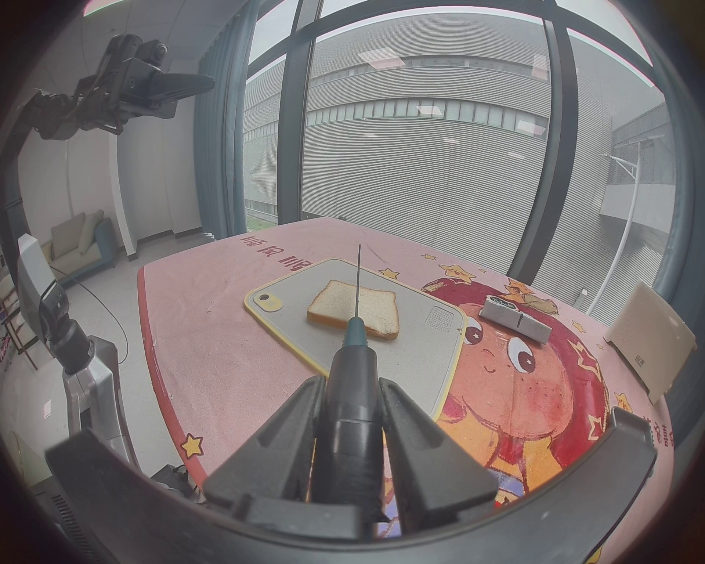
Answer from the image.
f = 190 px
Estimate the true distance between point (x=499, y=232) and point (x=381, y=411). 95.3 cm.
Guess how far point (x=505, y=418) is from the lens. 12.6 cm.
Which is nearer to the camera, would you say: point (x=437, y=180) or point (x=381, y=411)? Point (x=381, y=411).
